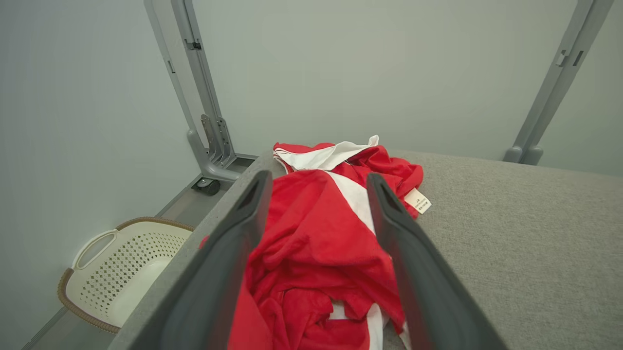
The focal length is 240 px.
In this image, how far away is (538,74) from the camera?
51.2 centimetres

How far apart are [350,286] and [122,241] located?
0.576 m

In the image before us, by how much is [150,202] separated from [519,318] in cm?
73.2

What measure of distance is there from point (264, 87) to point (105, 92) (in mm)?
362

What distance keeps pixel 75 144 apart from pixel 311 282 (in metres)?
0.534

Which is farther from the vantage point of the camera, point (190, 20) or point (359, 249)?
point (190, 20)

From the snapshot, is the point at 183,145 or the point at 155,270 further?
the point at 183,145

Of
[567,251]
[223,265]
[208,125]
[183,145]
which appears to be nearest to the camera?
[223,265]

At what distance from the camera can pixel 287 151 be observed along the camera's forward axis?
1.142 ft

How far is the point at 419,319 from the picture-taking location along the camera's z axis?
0.060 metres

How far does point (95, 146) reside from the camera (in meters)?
0.468

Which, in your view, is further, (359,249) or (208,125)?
(208,125)

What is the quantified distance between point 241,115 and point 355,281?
67.7 centimetres

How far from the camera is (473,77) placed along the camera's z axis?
54.4 cm

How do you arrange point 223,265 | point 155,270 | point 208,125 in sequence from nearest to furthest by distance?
1. point 223,265
2. point 155,270
3. point 208,125

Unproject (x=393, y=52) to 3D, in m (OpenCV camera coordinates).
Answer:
(0.189, -0.269, 0.539)

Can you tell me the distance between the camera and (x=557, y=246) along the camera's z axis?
0.768 feet

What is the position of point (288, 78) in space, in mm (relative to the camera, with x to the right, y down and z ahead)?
(-61, -246, 640)

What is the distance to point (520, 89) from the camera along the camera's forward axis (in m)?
0.540

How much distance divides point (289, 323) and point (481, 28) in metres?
0.637

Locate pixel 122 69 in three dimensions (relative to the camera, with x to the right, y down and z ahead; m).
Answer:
(-0.408, -0.215, 0.496)

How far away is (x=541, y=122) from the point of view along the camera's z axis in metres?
0.569

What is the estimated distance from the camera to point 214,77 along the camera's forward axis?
0.696 metres
